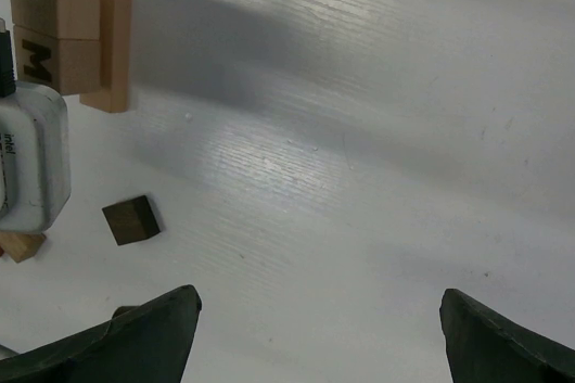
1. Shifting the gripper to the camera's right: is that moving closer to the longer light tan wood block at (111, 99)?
no
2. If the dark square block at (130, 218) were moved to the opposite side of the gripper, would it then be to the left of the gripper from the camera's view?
no
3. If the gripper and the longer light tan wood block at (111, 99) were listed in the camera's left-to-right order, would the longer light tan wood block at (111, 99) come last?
no
